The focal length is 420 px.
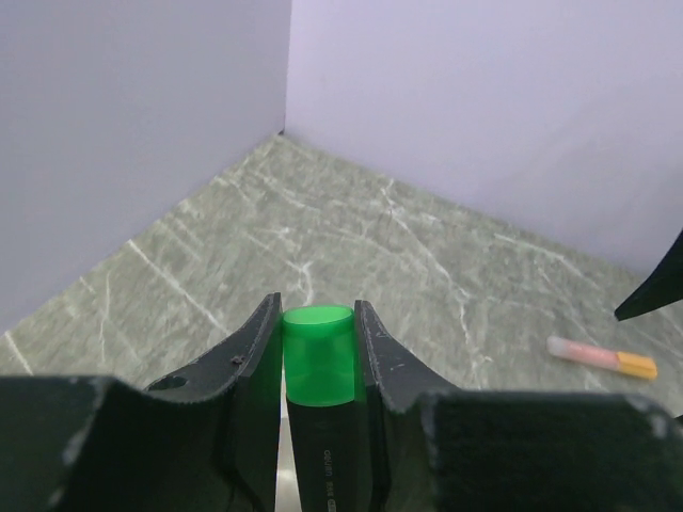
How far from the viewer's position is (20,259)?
37.2 centimetres

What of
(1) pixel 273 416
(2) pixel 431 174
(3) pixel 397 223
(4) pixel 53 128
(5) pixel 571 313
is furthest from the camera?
(2) pixel 431 174

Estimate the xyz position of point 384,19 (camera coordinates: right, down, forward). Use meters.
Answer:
(0.060, -0.322, 0.558)

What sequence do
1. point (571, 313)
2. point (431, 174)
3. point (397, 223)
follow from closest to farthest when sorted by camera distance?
point (571, 313), point (397, 223), point (431, 174)

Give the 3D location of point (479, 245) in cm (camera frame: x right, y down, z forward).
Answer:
(19.4, -1.8, 57.9)

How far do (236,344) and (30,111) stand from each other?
0.34 metres

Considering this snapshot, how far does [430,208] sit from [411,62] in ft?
0.68

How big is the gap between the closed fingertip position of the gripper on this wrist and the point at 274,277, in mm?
338

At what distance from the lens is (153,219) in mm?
512

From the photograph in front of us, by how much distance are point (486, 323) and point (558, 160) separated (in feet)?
0.86

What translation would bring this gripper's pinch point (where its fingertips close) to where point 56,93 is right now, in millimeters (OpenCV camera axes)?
(-227, -153, 190)

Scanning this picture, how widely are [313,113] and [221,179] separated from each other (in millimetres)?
205

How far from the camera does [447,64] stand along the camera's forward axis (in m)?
0.56

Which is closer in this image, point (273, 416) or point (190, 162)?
point (273, 416)

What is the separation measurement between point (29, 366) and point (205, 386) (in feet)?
1.28

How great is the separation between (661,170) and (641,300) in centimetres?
31.7

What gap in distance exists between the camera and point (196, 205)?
0.55m

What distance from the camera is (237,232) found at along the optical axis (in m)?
0.53

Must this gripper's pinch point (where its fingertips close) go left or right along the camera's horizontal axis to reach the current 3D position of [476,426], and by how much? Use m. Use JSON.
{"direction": "right", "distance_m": 0.016}

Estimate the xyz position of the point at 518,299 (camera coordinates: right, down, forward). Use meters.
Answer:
(0.221, 0.050, 0.517)

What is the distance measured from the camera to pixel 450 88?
574 millimetres

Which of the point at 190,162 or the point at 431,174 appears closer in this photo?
the point at 190,162

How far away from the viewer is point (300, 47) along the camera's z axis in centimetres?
63.5

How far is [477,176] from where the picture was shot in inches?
24.84

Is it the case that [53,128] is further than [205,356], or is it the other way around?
[53,128]

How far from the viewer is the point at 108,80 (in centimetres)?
37.9

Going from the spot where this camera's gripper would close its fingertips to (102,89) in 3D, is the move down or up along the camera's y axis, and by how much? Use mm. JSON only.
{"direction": "up", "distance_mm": 173}
